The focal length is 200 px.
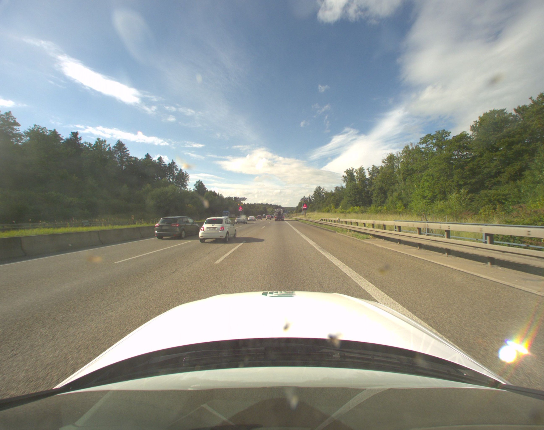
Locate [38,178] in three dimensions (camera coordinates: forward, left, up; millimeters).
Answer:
(69446, 80876, 11726)

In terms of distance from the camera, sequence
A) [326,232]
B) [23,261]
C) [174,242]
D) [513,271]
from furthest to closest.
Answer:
[326,232] → [174,242] → [23,261] → [513,271]

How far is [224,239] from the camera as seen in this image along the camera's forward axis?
37.0 feet

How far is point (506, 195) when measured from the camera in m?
33.7

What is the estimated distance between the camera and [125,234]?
546 inches

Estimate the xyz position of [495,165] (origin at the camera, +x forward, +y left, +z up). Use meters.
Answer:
(40.54, -43.68, 9.45)

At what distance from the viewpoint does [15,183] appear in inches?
2356

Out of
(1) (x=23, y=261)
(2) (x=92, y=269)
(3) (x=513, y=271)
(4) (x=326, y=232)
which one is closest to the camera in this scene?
(3) (x=513, y=271)

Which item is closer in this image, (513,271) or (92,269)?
(513,271)

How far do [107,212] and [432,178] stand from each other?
79063 mm

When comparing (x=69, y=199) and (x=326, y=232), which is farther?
(x=69, y=199)

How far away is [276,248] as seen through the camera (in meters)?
9.82

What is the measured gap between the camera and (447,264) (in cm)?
588

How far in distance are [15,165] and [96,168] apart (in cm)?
1816

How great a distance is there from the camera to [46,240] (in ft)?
30.1

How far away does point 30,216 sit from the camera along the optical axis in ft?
117

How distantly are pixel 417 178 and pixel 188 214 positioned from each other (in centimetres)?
7729

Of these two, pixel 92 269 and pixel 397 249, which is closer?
pixel 92 269

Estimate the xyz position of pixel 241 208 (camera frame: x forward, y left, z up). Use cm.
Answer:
(6251, 1047, 165)

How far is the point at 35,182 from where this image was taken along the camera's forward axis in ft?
209

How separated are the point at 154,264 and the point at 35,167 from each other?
94.2 metres

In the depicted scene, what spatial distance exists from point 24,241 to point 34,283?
5690 mm

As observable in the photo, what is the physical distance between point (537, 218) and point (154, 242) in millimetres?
21505
